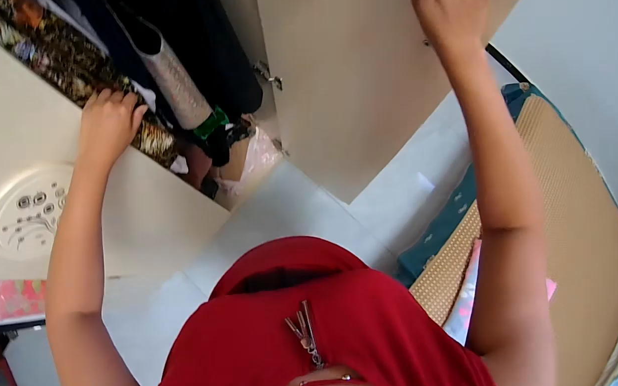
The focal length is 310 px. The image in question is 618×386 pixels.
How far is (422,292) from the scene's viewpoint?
3.269ft

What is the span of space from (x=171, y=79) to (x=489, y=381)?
60.0cm

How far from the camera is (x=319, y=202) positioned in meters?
1.504

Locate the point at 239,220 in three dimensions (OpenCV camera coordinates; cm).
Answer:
(-35.3, 14.0, 152.6)

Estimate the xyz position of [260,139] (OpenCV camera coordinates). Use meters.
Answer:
(-0.221, -0.245, 1.384)

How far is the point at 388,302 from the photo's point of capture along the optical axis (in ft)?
0.952

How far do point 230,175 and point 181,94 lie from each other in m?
0.738

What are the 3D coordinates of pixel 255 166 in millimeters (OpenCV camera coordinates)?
(-249, -124, 1408)

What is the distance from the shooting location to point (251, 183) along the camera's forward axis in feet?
4.776

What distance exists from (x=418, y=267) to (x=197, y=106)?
3.491 feet

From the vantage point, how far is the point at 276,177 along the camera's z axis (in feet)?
4.894

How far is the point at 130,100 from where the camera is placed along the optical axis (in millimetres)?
372

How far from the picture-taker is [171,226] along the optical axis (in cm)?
89.1

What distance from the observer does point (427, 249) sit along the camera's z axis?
4.088 ft

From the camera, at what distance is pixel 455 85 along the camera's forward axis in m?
0.299
